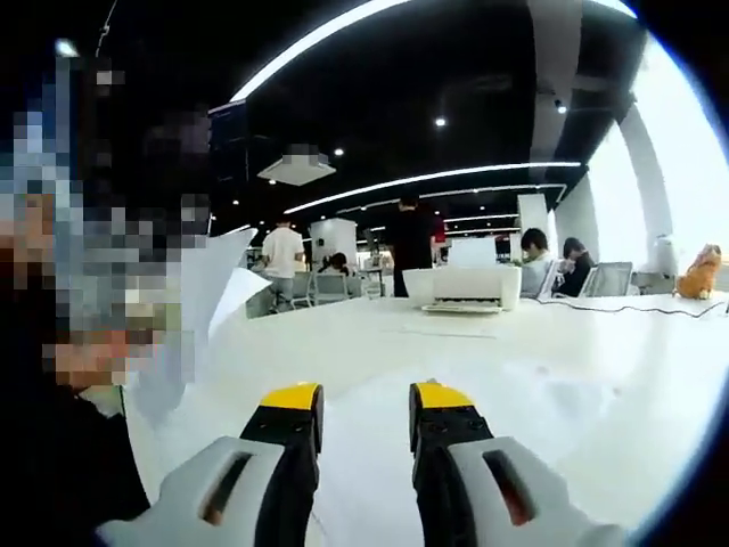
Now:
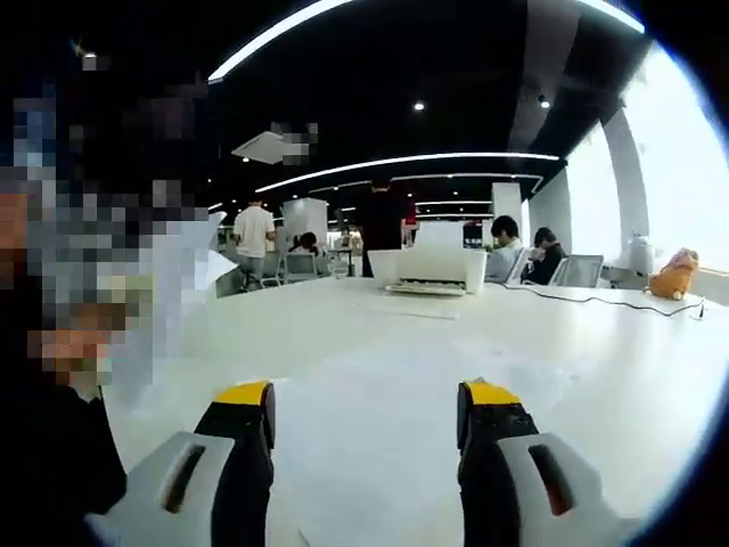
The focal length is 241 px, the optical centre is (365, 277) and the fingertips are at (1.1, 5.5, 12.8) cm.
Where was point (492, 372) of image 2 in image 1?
[534, 390]
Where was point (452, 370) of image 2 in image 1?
[493, 389]
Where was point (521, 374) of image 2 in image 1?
[563, 391]
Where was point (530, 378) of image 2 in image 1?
[572, 395]
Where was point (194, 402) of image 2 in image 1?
[227, 423]
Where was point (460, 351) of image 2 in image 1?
[501, 370]
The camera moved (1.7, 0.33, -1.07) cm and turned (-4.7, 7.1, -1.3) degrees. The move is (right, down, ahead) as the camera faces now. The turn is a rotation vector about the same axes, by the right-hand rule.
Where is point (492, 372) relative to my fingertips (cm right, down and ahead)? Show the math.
Match in image 1: (534, 390)
Lens distortion: too large to triangulate
Estimated depth ~ 25.4 cm
Right of the camera ~ 16.0 cm
Down from the camera ~ 11.9 cm
From the fingertips = (right, down, depth) - fingertips = (16.0, 11.9, 25.4) - (1.1, 5.5, 12.8) = (14.9, 6.4, 12.6) cm
Between the fingers? no
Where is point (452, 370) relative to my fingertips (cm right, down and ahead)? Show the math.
Match in image 1: (493, 389)
Lens distortion: too large to triangulate
Estimated depth ~ 27.2 cm
Right of the camera ~ 11.0 cm
Down from the camera ~ 11.8 cm
From the fingertips = (right, down, depth) - fingertips = (11.0, 11.8, 27.2) - (1.1, 5.5, 12.8) = (9.9, 6.3, 14.4) cm
Between the fingers? no
